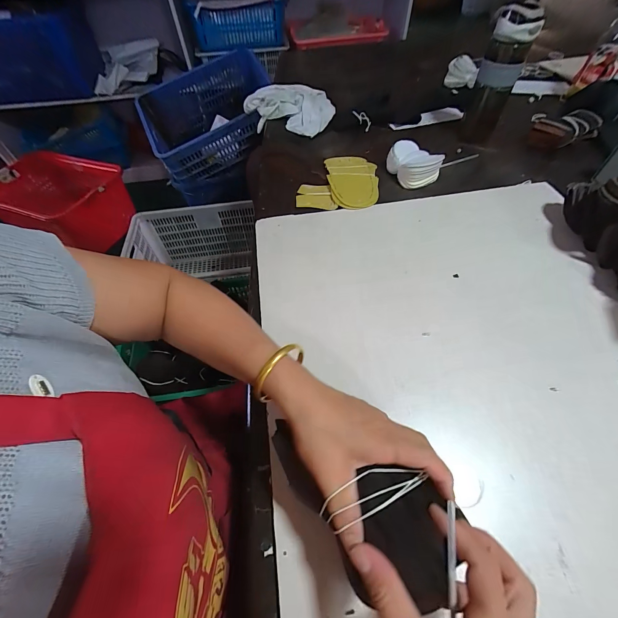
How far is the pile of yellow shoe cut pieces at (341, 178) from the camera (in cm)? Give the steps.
Endpoints: (296, 193), (378, 189)
Actual size ≈ 17.1 cm
Size in pixels = √((378 − 296)² + (193 − 189)²) = 82 px
Focal length ≈ 300 px
Depth = focal length × actual size ÷ size in pixels = 300 × 17.1 ÷ 82 = 62.6 cm
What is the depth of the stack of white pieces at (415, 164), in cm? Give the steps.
Endpoints: (387, 155), (438, 177)
Actual size ≈ 11.5 cm
Size in pixels = √((438 − 387)² + (177 − 155)²) = 56 px
Depth = focal length × actual size ÷ size in pixels = 300 × 11.5 ÷ 56 = 61.6 cm
